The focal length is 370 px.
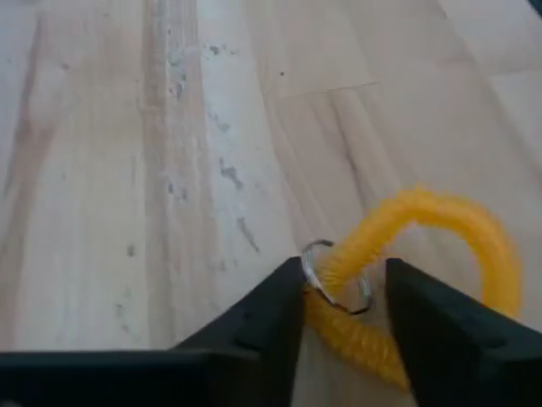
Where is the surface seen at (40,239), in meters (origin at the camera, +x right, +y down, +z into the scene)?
(-0.061, 0.009, 0.103)

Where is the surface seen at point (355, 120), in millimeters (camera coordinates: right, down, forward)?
(25, -25, 108)

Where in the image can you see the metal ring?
[333,286]

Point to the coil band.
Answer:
(449, 236)

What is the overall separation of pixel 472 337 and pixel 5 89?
0.15 metres

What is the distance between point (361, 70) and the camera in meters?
0.12

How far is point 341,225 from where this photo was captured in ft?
0.31

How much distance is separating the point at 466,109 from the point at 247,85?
0.233 feet

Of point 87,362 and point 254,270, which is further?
point 254,270

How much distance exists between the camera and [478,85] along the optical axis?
0.11 meters

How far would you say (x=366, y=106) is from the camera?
0.11 meters

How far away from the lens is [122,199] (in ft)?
0.35

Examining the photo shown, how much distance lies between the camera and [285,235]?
0.09 metres

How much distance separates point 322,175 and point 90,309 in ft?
0.22

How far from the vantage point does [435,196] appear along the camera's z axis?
3.62 inches

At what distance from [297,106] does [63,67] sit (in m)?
0.08

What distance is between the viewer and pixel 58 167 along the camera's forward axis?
11.2 centimetres

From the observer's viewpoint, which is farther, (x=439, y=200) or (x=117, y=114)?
(x=117, y=114)

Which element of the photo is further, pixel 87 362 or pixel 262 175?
pixel 262 175
